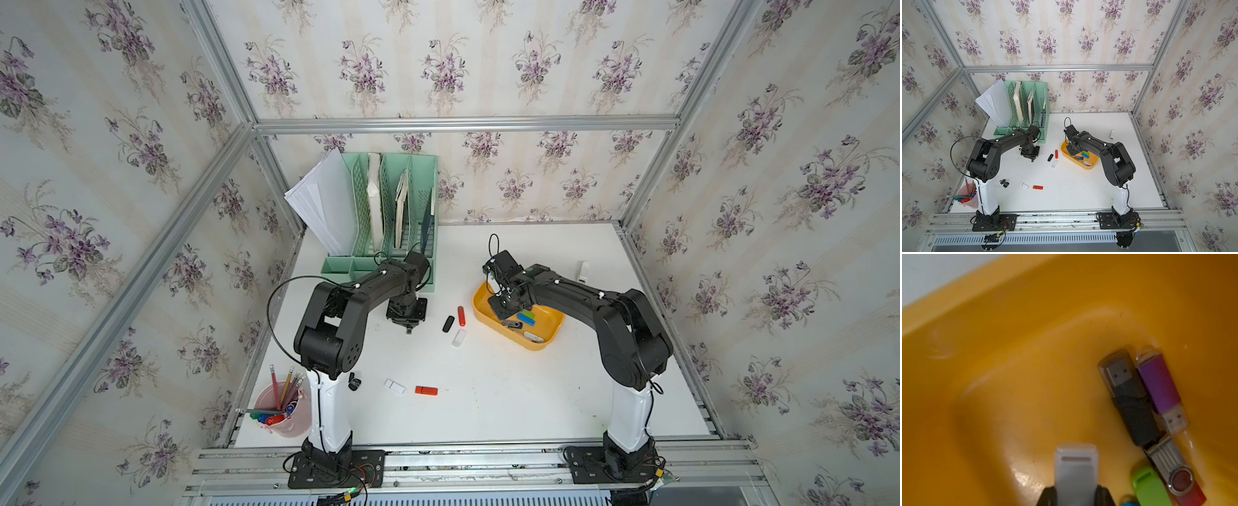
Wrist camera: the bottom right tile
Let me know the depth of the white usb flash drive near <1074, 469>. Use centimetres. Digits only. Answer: 9
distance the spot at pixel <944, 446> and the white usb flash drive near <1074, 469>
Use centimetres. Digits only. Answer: 7
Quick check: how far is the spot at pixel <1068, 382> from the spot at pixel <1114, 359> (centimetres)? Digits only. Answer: 3
